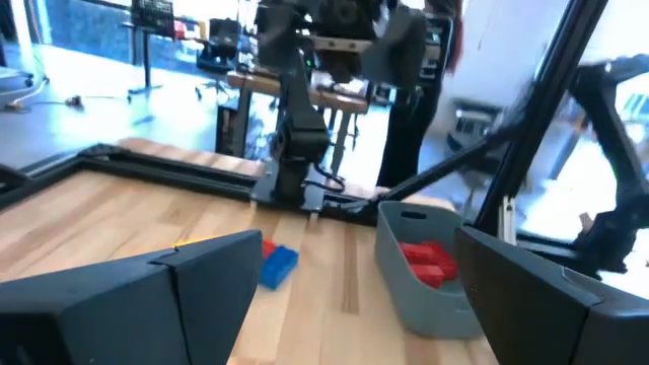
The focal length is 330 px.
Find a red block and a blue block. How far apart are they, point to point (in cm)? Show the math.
Red block: pixel (429, 273), depth ≈ 44.2 cm
Blue block: pixel (280, 263), depth ≈ 42.2 cm
Offset across the image ≈ 19.9 cm
Depth offset = 44.2 - 42.2 = 2.0 cm
Total distance = √(offset across the image² + depth offset²) = √(19.9² + 2.0²) = 20.0 cm
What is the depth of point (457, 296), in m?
0.337
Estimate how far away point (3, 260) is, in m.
0.363
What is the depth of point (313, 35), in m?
0.303
